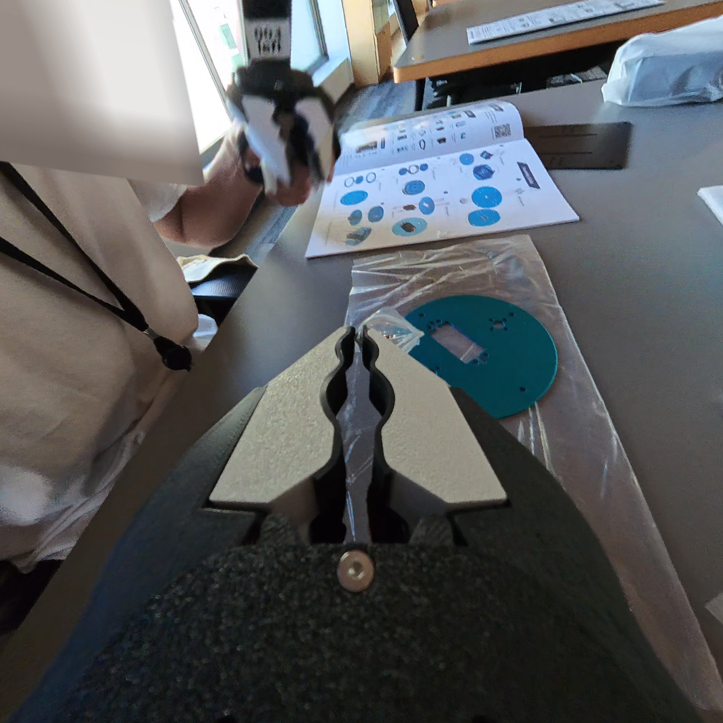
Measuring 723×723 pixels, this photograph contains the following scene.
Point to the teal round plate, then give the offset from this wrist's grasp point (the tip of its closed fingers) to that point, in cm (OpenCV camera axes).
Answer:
(485,356), offset (9.3, 1.1, 7.3)

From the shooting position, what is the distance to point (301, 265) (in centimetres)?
34.8

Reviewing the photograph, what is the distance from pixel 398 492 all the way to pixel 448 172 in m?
0.46

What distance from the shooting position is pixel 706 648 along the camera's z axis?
4.72 inches

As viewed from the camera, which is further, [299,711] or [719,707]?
[719,707]

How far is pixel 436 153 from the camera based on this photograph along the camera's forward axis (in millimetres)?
448

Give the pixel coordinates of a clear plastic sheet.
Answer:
[586,430]

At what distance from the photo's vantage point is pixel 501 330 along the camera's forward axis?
9.27 inches

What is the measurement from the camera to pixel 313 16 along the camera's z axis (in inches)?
136.40

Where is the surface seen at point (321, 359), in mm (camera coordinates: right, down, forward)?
(-14, -1, 109)

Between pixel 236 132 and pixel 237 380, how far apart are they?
0.844 feet

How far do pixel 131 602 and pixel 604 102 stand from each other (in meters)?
0.70

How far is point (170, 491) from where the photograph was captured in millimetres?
66

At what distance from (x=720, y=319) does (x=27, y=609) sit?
27.18 inches

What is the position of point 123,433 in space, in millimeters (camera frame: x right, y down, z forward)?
(-273, 83, 348)

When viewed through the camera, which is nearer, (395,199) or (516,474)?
(516,474)

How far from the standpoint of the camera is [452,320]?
0.25 m

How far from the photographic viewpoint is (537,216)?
0.32 meters

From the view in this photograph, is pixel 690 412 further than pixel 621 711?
Yes
